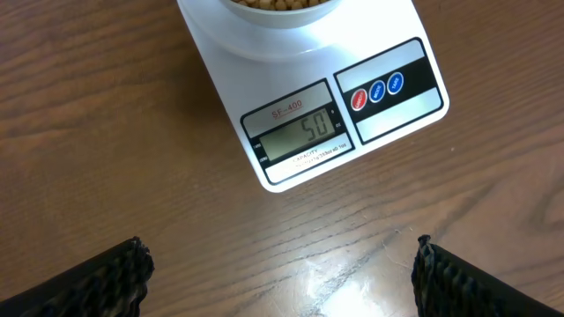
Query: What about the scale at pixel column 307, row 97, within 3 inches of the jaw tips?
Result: No
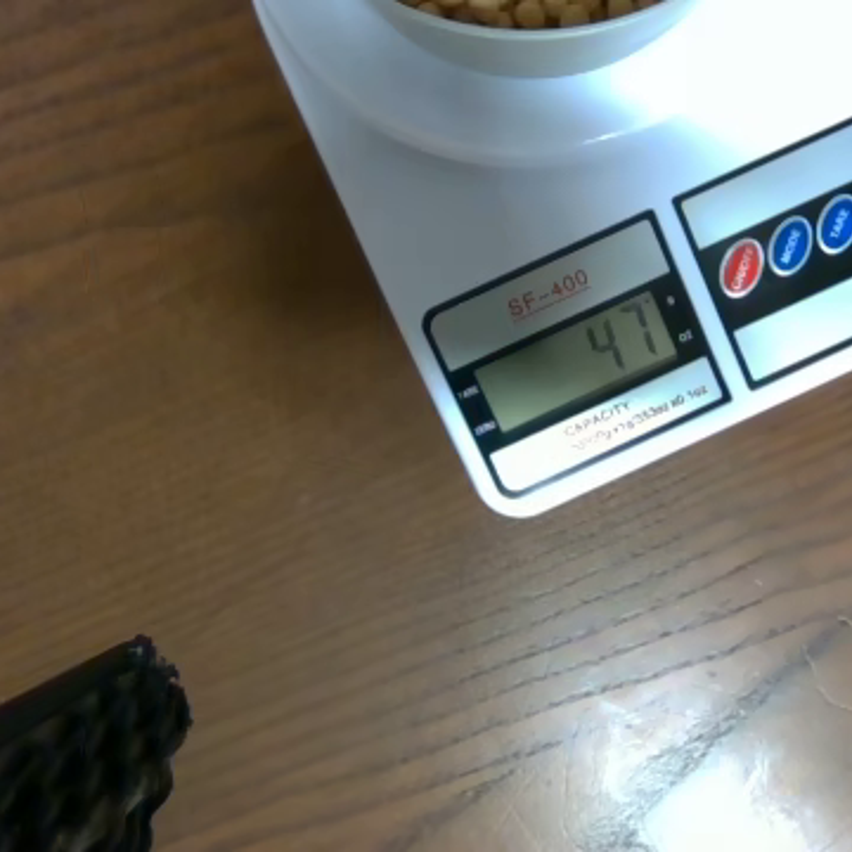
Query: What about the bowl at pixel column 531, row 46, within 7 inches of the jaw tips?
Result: Yes
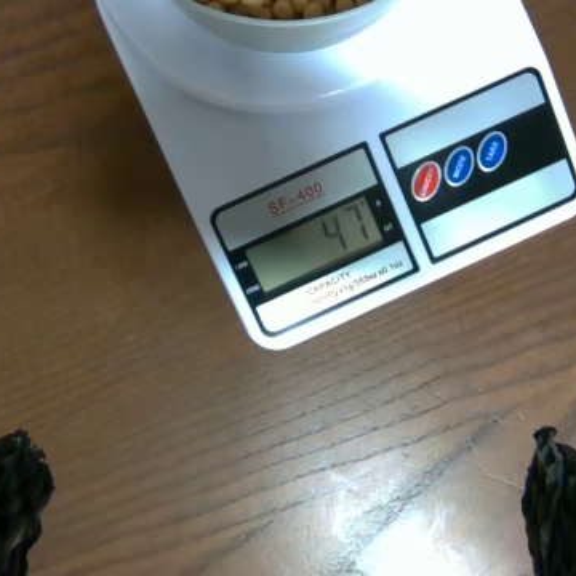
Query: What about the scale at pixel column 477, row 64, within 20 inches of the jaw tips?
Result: Yes
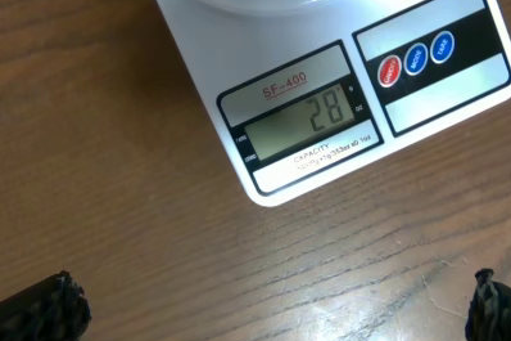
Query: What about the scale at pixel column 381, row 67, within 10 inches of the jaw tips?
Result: Yes
